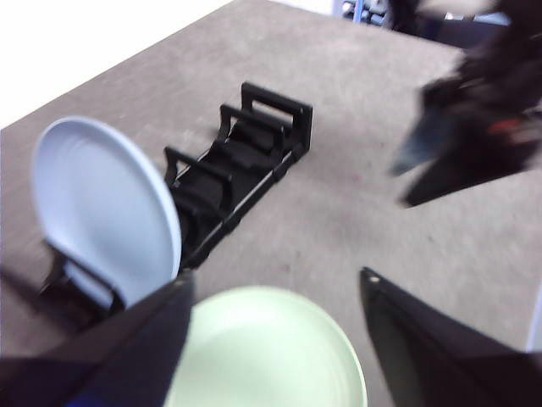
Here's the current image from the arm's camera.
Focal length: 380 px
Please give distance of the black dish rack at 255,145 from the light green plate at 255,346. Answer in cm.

Approx. 29.2 centimeters.

